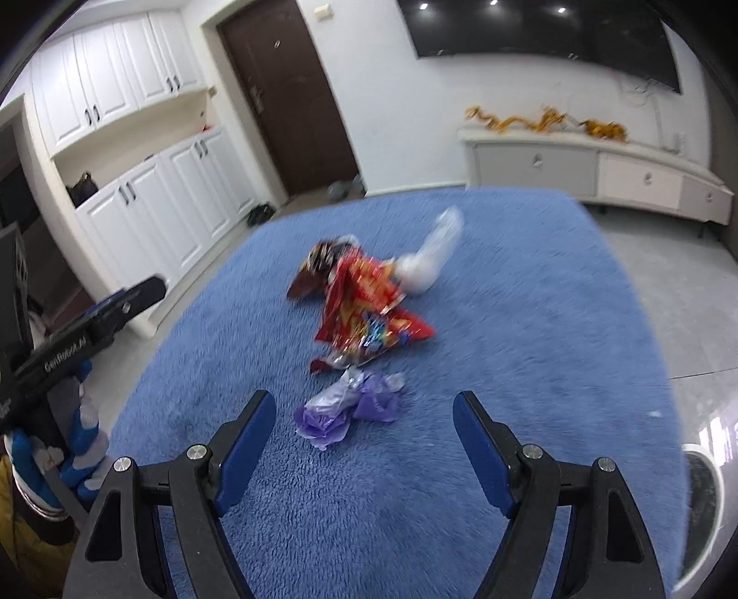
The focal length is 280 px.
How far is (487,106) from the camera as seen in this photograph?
3.211 feet

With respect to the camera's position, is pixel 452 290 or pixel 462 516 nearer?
pixel 462 516

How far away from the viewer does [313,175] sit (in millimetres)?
2156

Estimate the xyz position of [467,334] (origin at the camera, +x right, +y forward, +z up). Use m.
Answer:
(0.077, 0.203, -0.010)

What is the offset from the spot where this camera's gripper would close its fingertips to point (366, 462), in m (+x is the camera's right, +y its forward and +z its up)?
(0.001, 0.028, -0.049)

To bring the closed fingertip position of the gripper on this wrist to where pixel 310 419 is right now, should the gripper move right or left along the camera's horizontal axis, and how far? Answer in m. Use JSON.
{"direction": "left", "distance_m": 0.035}

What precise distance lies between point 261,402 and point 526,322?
0.626 ft

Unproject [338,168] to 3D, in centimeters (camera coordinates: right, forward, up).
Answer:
(-21.0, 205.4, 123.9)

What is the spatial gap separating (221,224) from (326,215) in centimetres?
182.5

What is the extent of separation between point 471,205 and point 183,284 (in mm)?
1844

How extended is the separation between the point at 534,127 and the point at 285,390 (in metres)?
1.430

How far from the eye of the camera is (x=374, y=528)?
0.413 ft

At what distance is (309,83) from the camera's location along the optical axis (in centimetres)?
153.7

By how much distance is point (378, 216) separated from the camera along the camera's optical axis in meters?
0.388

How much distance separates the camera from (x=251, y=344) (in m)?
0.270

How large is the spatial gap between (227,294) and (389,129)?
1.340m

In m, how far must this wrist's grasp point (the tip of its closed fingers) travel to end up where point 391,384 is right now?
0.058

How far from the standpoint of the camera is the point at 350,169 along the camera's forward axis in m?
2.037

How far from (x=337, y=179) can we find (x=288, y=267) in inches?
82.38

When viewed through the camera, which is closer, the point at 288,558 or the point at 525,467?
the point at 525,467

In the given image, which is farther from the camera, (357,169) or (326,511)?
(357,169)

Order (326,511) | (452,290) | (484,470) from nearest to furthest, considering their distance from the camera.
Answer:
(484,470), (326,511), (452,290)

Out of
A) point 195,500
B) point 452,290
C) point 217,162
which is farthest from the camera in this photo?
point 217,162

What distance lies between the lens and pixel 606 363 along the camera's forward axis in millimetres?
144

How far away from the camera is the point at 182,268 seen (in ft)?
5.157

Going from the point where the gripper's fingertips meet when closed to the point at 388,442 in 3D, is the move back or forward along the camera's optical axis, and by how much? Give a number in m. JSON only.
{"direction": "forward", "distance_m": 0.034}

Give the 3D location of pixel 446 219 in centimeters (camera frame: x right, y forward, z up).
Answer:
(6.1, 19.6, 7.6)
